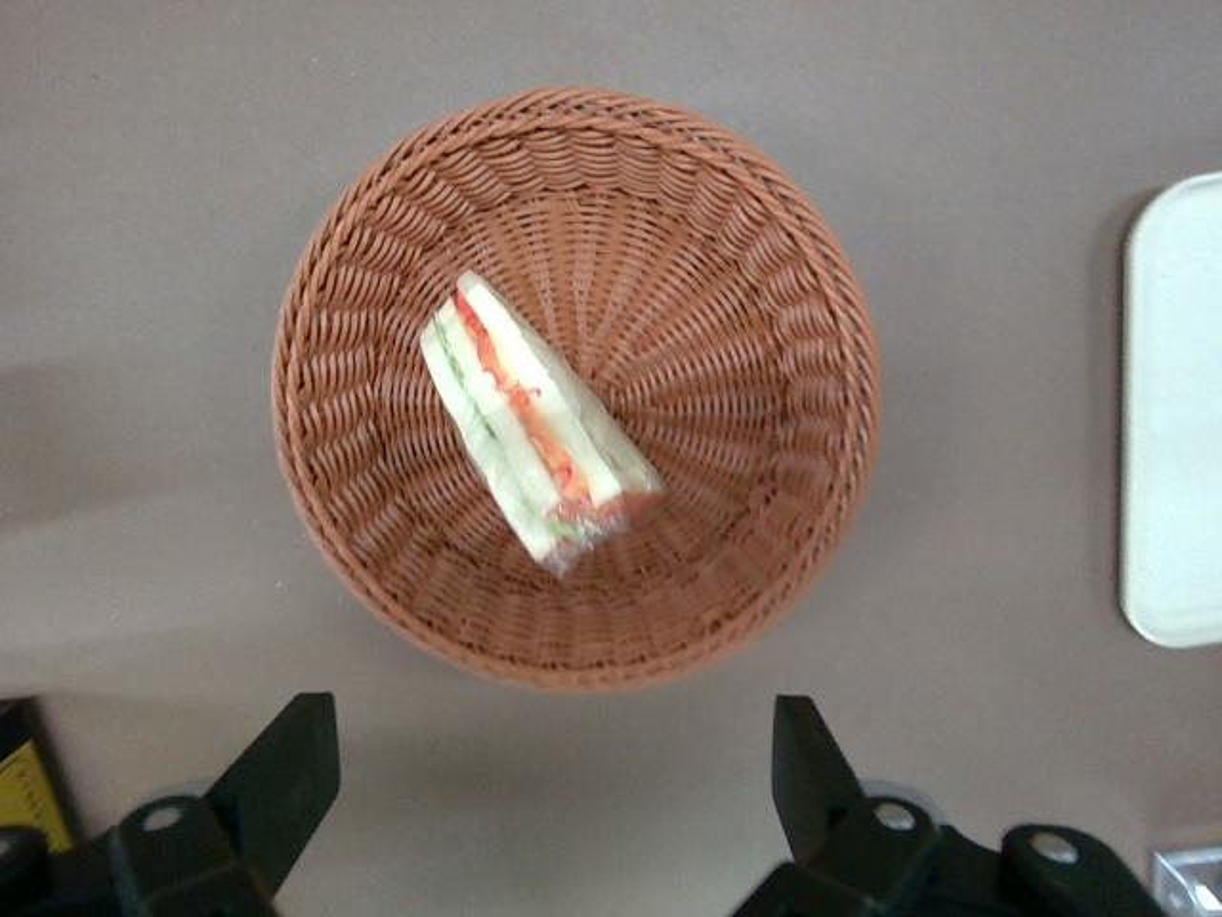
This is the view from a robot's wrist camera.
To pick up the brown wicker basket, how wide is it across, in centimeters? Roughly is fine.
roughly 29 cm
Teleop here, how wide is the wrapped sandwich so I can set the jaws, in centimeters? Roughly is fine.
roughly 6 cm
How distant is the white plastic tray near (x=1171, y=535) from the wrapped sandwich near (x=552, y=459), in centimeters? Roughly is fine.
roughly 38 cm
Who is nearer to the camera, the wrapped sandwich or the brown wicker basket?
the wrapped sandwich
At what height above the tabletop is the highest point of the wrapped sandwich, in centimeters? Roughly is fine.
roughly 13 cm
